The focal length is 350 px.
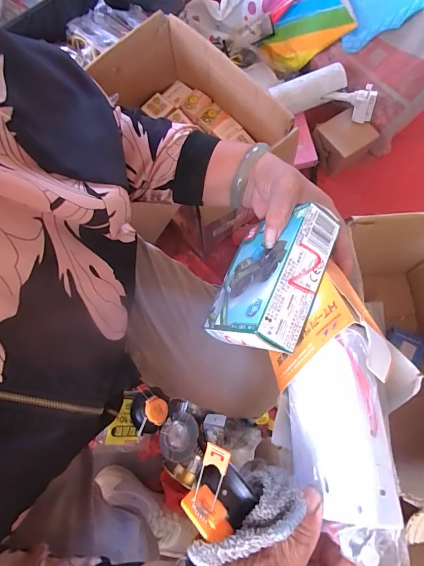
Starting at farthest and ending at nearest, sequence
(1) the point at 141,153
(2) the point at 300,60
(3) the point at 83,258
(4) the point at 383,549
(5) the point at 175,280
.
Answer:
(2) the point at 300,60
(5) the point at 175,280
(1) the point at 141,153
(3) the point at 83,258
(4) the point at 383,549

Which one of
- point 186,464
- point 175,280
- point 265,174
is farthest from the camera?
point 186,464

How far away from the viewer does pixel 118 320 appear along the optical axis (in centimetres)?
30.3

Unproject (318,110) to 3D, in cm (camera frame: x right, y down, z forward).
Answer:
(26.7, -43.7, 86.5)

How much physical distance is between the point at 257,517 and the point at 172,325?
20.4 cm

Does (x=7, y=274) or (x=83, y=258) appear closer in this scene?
(x=7, y=274)

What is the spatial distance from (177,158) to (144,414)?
1.888 feet

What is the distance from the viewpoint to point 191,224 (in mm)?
672

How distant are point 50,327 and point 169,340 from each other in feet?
0.417

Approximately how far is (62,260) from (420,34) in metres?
0.952

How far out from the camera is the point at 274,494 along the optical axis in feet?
0.764

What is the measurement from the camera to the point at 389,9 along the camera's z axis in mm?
773

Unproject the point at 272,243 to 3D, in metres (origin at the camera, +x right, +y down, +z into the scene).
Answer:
(0.054, -0.036, 0.311)

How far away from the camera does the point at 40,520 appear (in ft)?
1.140

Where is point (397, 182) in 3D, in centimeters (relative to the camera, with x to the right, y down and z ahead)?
(55.4, -30.3, 104.2)

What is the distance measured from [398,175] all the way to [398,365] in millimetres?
971

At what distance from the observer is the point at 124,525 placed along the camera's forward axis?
1.344 feet

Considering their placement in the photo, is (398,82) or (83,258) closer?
(83,258)

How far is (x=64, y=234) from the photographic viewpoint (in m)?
0.259

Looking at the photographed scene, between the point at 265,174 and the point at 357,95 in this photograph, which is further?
the point at 357,95

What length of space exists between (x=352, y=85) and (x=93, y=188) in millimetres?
816

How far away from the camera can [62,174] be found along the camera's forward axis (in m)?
0.236

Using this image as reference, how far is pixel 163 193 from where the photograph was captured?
396mm
